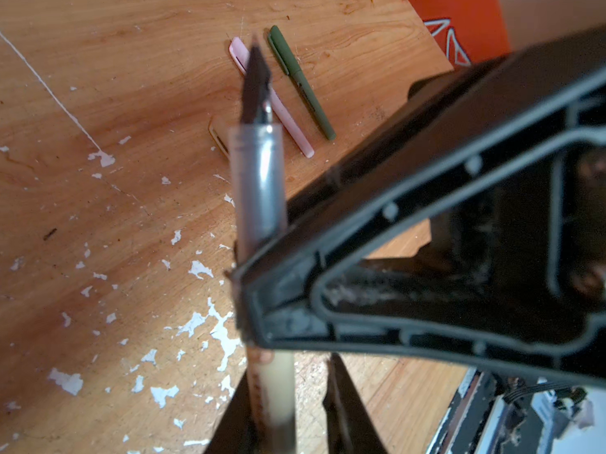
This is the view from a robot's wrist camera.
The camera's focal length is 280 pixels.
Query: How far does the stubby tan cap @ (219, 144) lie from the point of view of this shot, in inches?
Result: The depth is 9.7 in.
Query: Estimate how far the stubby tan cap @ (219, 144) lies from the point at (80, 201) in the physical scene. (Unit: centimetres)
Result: About 11.4 cm apart.
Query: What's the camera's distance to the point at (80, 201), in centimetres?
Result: Maybe 18.9 cm.
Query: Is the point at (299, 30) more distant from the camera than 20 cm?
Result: Yes
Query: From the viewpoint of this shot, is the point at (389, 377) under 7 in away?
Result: No
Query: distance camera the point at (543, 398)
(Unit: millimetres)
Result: That's 353 mm.
